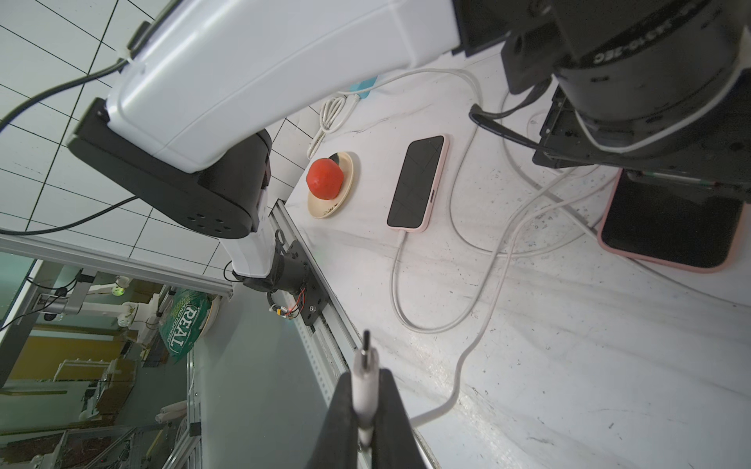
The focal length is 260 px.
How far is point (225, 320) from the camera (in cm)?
76.0
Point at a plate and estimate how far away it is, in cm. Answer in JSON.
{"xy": [322, 207], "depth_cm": 58.2}
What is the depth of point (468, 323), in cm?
30.6
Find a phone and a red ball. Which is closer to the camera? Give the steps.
Phone: at (410, 210), depth ~ 40.8 cm
Red ball: at (324, 179), depth ~ 53.8 cm
Comparison: 40.8 < 53.8
Closer to the camera: phone
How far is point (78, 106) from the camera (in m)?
0.502
